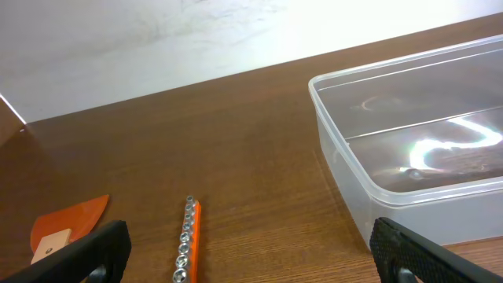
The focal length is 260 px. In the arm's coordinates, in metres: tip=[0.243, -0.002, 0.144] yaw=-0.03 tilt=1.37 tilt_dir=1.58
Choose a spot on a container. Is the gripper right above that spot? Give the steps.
Container: at (394, 196)
Where the gripper would land: below the picture
Offset right in the picture: about 0.082 m
Offset up in the picture: about 0.055 m
Picture right, in the arm's axes = (cos(yaw), sin(yaw)) = (cos(-0.03), sin(-0.03)) = (1.000, -0.030)
Picture up, in the arm's axes = (-sin(yaw), cos(yaw)) = (0.030, 1.000)
Move = offset right * picture right + offset up * picture up = 0.082 * (1.000, -0.030) + 0.055 * (0.030, 1.000) = (0.084, 0.053) m
Goal = tip + move = (0.243, -0.002) + (0.084, 0.053) = (0.327, 0.051) m
Length of the move = sqrt(0.084^2 + 0.053^2) = 0.099 m
Lined up (within 0.02 m)? 0.099 >= 0.02, so no
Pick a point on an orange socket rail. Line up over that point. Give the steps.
Orange socket rail: at (189, 240)
Where the gripper would land: below the picture
Offset right in the picture: about -0.098 m
Offset up in the picture: about 0.093 m
Picture right, in the arm's axes = (cos(yaw), sin(yaw)) = (cos(-0.03), sin(-0.03)) = (1.000, -0.030)
Picture up, in the arm's axes = (-sin(yaw), cos(yaw)) = (0.030, 1.000)
Move = offset right * picture right + offset up * picture up = -0.098 * (1.000, -0.030) + 0.093 * (0.030, 1.000) = (-0.095, 0.096) m
Goal = tip + move = (0.243, -0.002) + (-0.095, 0.096) = (0.148, 0.094) m
Length of the move = sqrt((-0.095)^2 + 0.096^2) = 0.135 m
Lined up before the move (within 0.02 m)? 0.135 >= 0.02, so no
